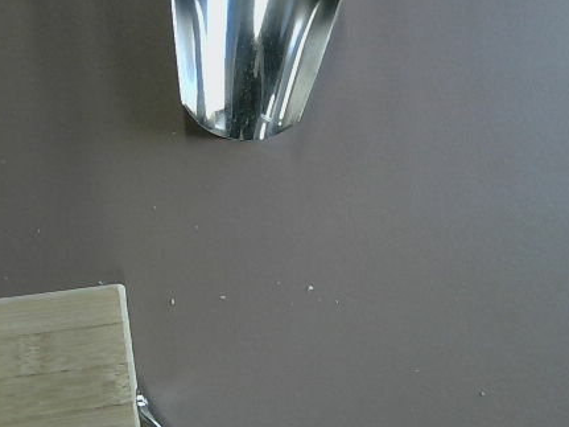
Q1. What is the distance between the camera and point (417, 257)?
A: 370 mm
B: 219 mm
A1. A

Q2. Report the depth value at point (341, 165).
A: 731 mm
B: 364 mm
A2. B

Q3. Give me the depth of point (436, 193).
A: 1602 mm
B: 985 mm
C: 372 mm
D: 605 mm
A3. C

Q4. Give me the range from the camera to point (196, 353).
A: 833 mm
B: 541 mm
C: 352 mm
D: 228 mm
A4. C

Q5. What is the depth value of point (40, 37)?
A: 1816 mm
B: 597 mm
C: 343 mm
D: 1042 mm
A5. C

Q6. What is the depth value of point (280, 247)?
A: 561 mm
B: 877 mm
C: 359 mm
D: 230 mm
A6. C

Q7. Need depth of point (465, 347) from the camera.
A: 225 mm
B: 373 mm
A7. B

